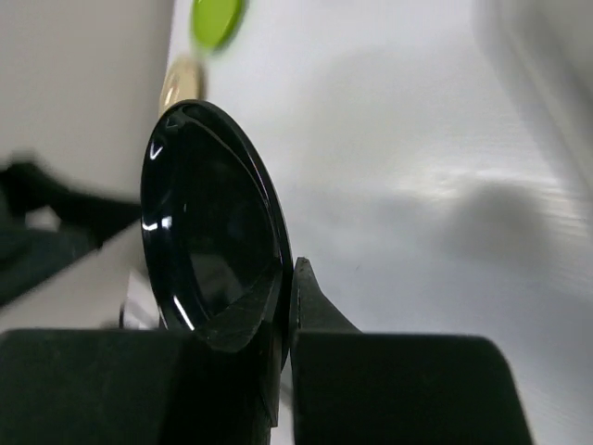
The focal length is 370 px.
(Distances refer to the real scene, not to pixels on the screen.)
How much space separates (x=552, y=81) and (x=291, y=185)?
0.261m

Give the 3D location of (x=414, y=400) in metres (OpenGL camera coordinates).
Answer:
(0.009, -0.015, -0.030)

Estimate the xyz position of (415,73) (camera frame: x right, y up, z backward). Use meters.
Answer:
(0.094, 0.123, -0.305)

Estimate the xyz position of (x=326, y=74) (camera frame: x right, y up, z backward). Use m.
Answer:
(0.023, 0.154, -0.385)

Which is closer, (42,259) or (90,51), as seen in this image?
(42,259)

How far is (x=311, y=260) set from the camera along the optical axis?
1.271ft

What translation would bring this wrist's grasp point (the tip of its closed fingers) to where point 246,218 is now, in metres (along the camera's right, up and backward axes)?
(-0.022, 0.020, -0.028)

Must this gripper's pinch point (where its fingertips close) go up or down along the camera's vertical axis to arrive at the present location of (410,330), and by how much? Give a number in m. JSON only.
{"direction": "down", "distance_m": 0.072}

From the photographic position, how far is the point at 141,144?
774 mm

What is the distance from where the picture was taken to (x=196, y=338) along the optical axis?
0.038 meters

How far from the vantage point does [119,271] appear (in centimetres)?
78.5

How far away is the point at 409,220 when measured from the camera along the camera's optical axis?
304 mm

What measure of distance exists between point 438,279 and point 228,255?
0.171 metres

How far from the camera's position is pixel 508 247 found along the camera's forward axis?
24.6cm

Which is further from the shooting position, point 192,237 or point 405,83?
point 405,83

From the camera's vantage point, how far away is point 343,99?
1.197 ft

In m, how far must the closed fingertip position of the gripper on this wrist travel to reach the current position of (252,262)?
0.037

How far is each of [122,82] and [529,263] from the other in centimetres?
78.2

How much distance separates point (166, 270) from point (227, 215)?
73mm

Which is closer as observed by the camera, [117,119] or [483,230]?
[483,230]

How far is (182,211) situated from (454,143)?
20.5 centimetres

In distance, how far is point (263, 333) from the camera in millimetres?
75

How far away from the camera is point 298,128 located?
414mm

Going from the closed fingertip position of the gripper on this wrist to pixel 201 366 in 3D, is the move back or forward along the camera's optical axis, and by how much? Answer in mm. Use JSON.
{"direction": "back", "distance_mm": 111}

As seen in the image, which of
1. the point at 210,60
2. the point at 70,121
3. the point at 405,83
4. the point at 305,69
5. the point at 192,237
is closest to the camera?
the point at 192,237

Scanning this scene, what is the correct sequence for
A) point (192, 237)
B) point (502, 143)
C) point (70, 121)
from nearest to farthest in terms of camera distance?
point (192, 237)
point (502, 143)
point (70, 121)

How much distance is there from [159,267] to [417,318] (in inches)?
7.89
